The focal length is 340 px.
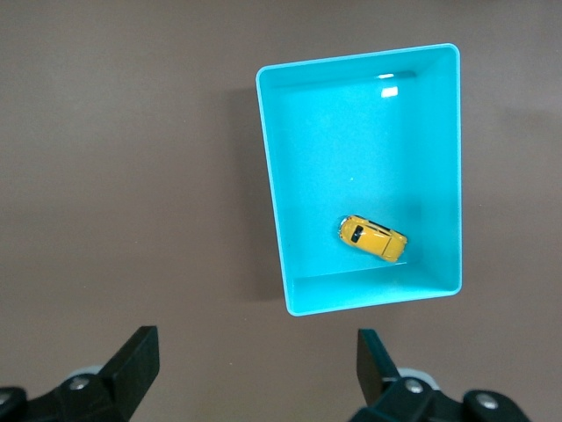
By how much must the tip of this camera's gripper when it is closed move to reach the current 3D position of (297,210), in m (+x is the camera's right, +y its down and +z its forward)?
(0.033, -0.063, 0.368)

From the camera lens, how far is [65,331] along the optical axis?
561mm

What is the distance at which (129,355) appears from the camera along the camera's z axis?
12.3 centimetres

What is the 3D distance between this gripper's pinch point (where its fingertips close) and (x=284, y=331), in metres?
0.432

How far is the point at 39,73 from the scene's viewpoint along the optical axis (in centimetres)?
48.0

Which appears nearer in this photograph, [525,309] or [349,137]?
[349,137]

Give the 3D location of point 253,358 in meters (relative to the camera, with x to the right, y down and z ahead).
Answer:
(-0.051, 0.250, 0.581)

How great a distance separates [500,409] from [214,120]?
1.568 feet

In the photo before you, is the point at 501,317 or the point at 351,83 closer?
the point at 351,83

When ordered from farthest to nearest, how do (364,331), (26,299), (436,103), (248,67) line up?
(26,299) → (248,67) → (436,103) → (364,331)

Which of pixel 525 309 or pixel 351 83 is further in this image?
pixel 525 309

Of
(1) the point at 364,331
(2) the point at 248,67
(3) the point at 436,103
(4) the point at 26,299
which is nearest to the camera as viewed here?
(1) the point at 364,331

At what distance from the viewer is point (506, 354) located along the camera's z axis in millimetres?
595

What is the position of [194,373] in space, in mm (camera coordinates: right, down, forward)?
(-153, 278, 584)

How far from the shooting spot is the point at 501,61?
496mm

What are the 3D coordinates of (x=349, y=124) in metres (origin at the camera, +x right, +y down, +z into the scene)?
(0.100, -0.131, 0.507)

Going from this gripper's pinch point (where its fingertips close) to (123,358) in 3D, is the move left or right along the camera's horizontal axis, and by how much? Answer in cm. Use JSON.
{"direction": "left", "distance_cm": 4.6}

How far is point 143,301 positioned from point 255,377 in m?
0.232

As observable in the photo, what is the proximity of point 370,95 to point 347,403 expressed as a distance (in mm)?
527

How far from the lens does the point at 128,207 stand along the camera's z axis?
522 millimetres

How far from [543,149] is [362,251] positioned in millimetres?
321

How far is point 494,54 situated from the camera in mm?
494

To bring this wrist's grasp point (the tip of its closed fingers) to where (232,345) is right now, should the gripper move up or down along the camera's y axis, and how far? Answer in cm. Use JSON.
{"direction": "down", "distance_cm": 16.7}

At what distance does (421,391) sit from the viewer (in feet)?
0.329

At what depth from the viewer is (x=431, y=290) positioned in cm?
46.2

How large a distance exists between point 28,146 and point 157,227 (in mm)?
221

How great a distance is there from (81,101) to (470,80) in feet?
1.878
